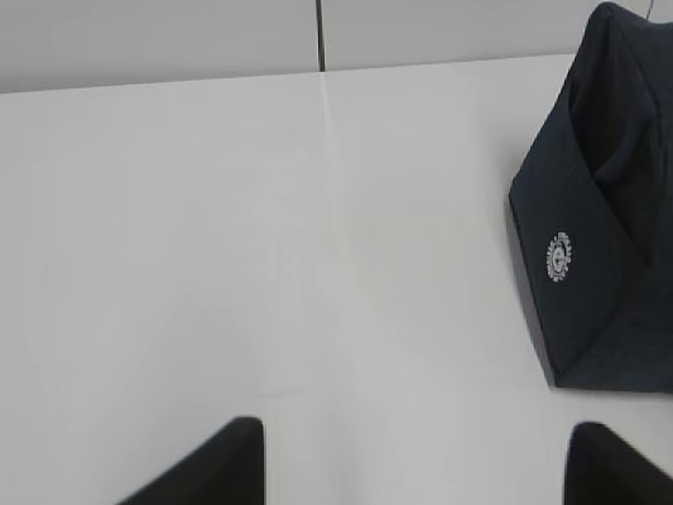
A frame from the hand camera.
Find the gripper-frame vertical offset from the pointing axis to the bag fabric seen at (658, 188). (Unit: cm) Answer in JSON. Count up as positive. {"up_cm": 0.4}
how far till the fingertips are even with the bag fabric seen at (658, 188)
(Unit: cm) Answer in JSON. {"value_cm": 22.4}
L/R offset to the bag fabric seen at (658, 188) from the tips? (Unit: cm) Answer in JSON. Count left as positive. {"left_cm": -12.9}
